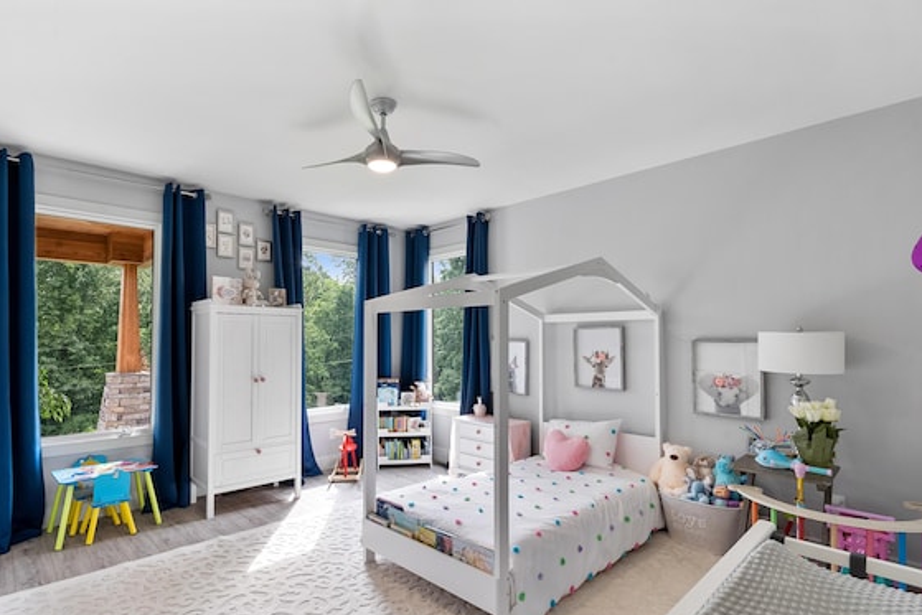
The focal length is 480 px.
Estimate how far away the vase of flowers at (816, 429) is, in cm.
257.4
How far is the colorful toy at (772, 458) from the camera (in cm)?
286.9
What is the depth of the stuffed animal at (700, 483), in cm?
322.5
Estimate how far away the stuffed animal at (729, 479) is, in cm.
316.0
